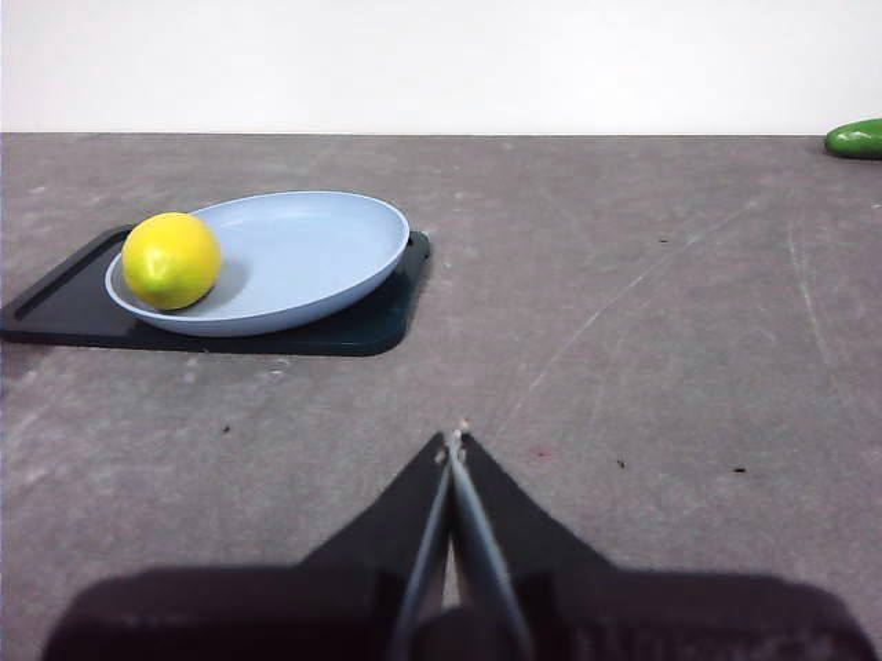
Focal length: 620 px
Find the real distance, not the image one, between the black tray at (x=69, y=309) and the plate at (x=305, y=254). Answer: 0.156 metres.
The lemon or the plate, which one's closer? Answer: The lemon.
Find the true width of the lemon. Answer: 0.062 metres.
